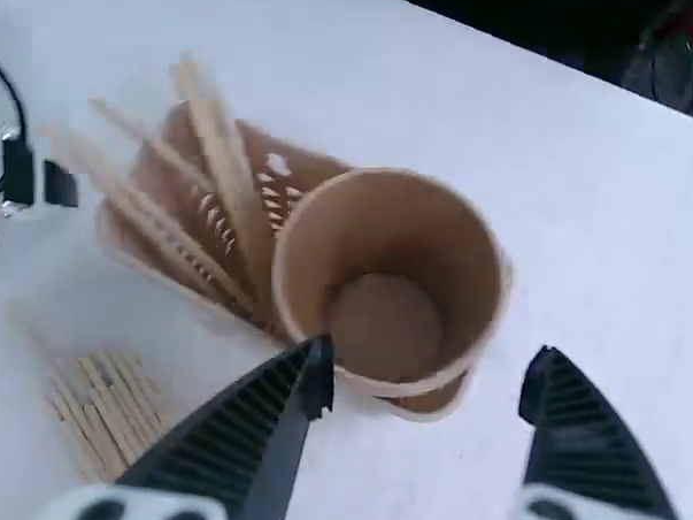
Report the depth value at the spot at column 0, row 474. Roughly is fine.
0.30 m
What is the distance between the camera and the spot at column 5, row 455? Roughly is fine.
0.31 m
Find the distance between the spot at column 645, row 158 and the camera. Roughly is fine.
0.37 m
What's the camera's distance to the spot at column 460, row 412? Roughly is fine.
0.32 m
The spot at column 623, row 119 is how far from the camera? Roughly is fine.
0.38 m
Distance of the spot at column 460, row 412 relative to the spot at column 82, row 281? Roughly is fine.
0.25 m
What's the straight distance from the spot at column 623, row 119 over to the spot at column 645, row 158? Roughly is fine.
0.03 m
